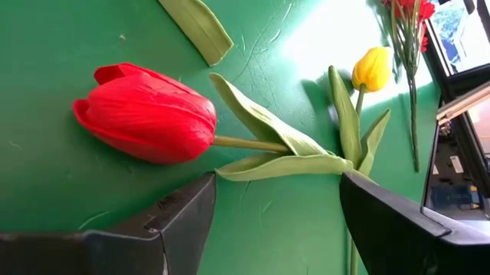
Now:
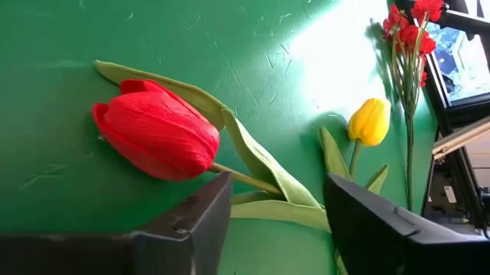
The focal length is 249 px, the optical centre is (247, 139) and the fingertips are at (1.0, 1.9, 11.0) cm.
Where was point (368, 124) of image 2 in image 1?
[372, 70]
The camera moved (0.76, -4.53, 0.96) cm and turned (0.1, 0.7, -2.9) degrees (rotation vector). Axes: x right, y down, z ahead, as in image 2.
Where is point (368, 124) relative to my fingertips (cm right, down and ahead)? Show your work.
Match in image 1: (372, 70)
Lens distortion: small
With the camera's turn undone = (372, 70) rotated by (-0.1, -0.7, 2.9) degrees = (371, 77)
Parallax in y = 77 - 124 = -47 px
Pixels from centre = 77 - 139 = -62 px
Depth = (focal length * move down - pixels from centre * move ahead) / parallax = (249 * (-4.53) - (-62) * 0.96) / (-47) = (-1127.97 - (-59.52)) / (-47) = -1068.45 / (-47) = 22.7 cm
Right of the camera = (x - centre x) * depth / focal length = (368 - 247) * 22.7 / 249 = 11.0 cm
Down from the camera = (y - centre y) * depth / focal length = (124 - 139) * 22.7 / 249 = -1.4 cm
Offset = (right, down, depth) - fingertips = (11.0, -1.4, 22.7) - (1.0, 1.9, 11.0) = (10.0, -3.3, 11.7) cm
Would the fingertips close on that exact spot? no
